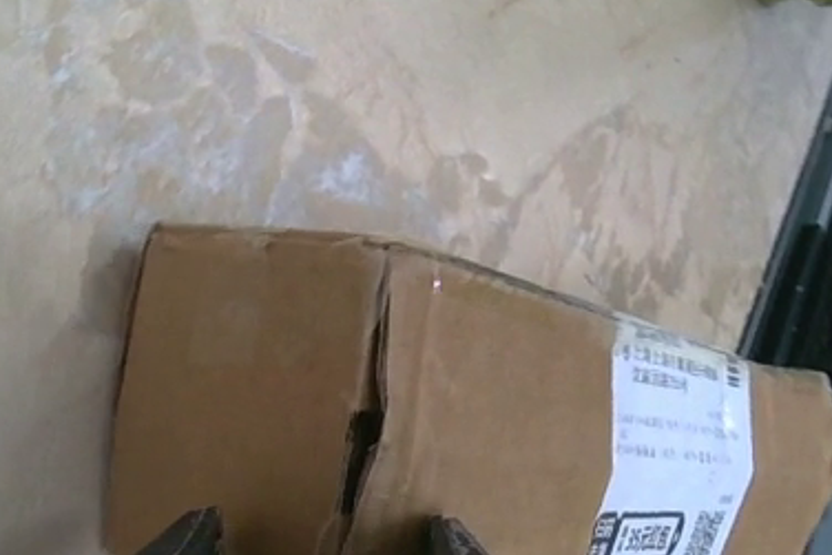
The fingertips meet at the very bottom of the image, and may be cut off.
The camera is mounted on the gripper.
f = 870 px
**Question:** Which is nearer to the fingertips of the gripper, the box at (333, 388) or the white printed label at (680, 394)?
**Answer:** Between the box at (333, 388) and the white printed label at (680, 394), the closer to the fingers is the box.

